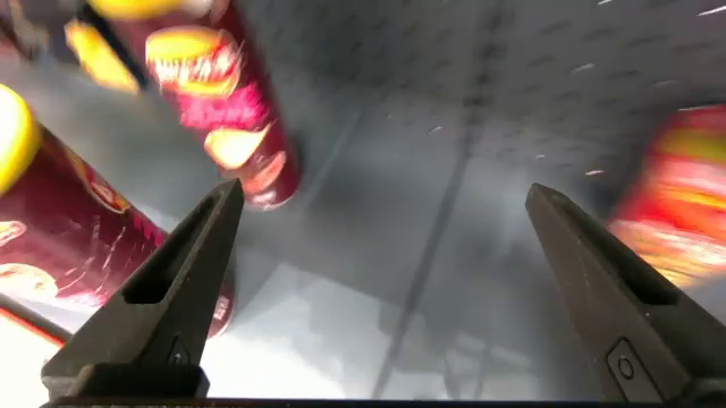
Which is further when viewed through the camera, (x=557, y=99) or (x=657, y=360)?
(x=557, y=99)

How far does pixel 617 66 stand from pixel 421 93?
0.145 metres

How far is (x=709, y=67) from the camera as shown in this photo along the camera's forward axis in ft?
0.760

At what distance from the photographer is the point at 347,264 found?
337mm

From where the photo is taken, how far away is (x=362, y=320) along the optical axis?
0.309 metres

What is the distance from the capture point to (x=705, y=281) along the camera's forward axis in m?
0.300

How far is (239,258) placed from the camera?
1.143 ft

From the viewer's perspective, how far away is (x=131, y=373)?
62 mm

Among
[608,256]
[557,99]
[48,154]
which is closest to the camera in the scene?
[608,256]

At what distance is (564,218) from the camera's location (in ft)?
0.338

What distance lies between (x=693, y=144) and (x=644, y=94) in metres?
0.046

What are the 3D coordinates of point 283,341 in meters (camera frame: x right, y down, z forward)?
(-0.064, 0.118, 0.304)

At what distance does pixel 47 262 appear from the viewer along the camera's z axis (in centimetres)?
16.3

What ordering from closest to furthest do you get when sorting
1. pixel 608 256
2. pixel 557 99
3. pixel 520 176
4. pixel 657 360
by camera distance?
pixel 657 360
pixel 608 256
pixel 557 99
pixel 520 176

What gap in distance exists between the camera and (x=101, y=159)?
438mm

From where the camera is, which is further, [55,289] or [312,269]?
[312,269]

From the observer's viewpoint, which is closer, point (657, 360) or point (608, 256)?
point (657, 360)

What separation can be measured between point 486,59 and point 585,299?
0.234 m

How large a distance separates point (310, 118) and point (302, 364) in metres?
0.251

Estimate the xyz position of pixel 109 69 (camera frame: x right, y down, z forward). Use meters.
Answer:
(-0.292, -0.149, 0.432)

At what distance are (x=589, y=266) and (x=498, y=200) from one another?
28.3 centimetres

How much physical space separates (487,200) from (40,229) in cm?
33.1

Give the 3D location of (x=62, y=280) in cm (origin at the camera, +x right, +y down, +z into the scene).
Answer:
(-14.1, 3.9, 17.5)
